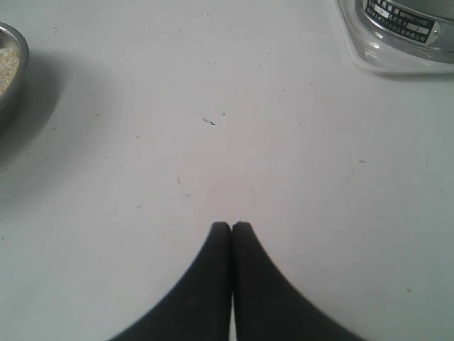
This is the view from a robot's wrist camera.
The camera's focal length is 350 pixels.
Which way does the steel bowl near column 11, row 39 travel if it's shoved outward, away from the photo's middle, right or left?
left
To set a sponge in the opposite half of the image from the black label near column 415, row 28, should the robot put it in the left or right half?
left
